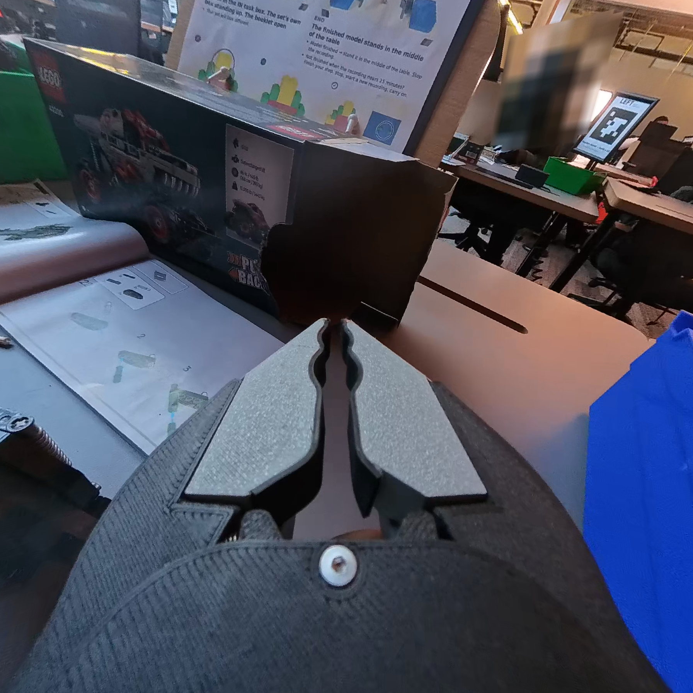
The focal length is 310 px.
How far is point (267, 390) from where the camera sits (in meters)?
0.091

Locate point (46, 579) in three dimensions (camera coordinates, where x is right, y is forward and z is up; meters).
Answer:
(-0.126, 0.125, -0.098)

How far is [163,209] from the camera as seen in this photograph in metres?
0.273

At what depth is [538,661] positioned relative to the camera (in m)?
0.041

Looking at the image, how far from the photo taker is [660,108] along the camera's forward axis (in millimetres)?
4309

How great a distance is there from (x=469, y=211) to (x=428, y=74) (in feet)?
5.601

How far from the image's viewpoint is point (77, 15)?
3.977 ft

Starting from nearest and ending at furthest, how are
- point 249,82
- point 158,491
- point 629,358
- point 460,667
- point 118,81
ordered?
point 460,667, point 158,491, point 118,81, point 249,82, point 629,358

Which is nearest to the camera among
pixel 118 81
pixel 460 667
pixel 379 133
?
pixel 460 667

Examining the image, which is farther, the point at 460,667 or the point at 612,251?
the point at 612,251

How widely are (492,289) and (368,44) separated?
0.313 meters

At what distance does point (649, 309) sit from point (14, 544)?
130.47 inches

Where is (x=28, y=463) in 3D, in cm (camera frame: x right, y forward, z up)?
(-11.6, 10.9, -4.3)

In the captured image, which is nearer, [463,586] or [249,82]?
[463,586]

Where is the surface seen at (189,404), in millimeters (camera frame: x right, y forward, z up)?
(-102, 199, -38)

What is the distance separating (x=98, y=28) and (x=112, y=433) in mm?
1825

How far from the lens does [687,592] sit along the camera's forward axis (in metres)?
0.118

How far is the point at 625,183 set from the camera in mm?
1613

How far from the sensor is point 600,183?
1572mm

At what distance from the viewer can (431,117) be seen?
300 mm

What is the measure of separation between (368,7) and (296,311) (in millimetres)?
295

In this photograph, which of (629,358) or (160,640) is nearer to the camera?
(160,640)

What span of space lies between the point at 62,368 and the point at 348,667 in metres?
0.243
